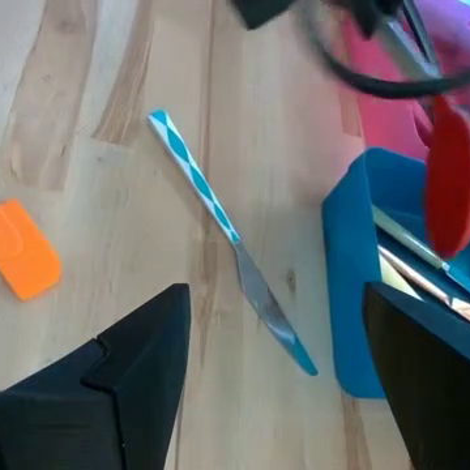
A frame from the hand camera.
1. Sideways move to line up with the orange spatula at (7,235), please. I need it in centimeters. Round it. Leave out the unit. Positive means right.
-15
2. The red spoon at (457,170) is to the right of the end effector, true? (Y/N)
Y
3. The distance from the gripper fingertips to the thin blue knife at (253,285) is what? I need it in centimeters. Round it. Leave out the unit.
20
